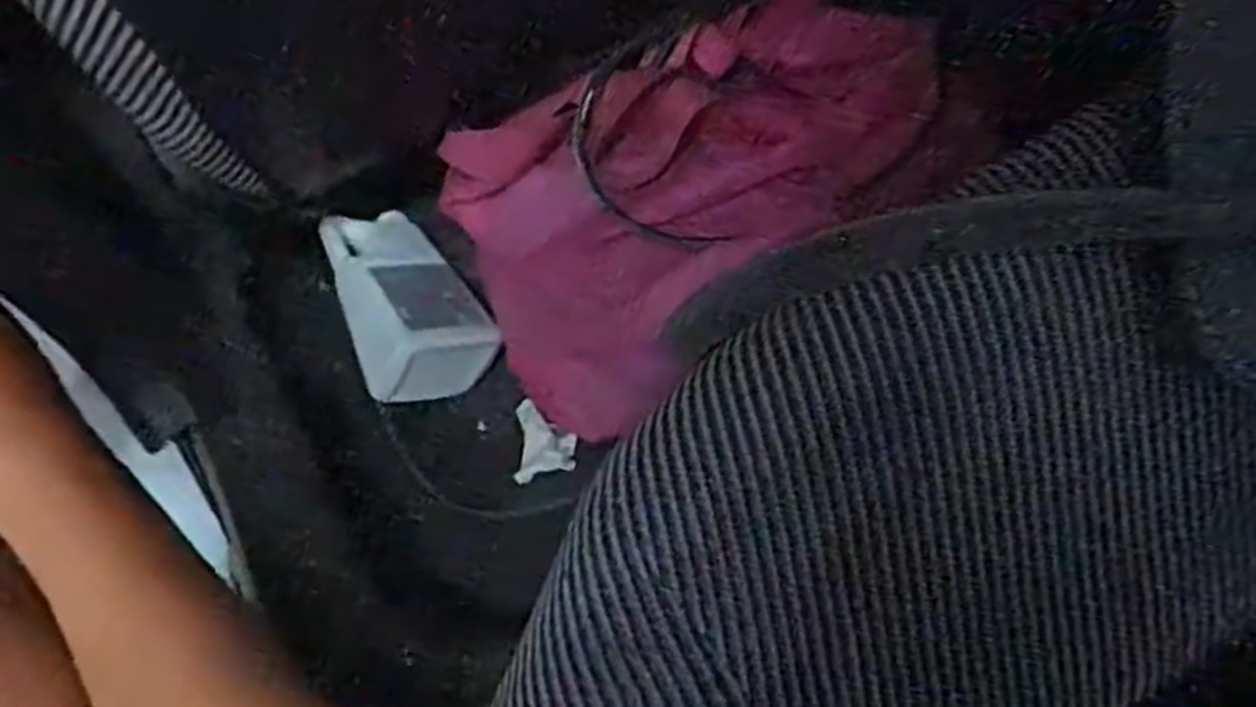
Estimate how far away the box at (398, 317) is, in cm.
66.3
